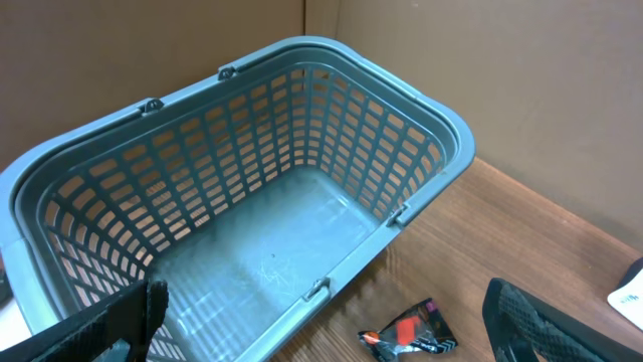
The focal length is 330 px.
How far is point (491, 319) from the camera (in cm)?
9.1
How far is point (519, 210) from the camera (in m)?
0.656
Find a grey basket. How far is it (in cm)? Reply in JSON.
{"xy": [235, 190], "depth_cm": 55.6}
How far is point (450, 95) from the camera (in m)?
0.711
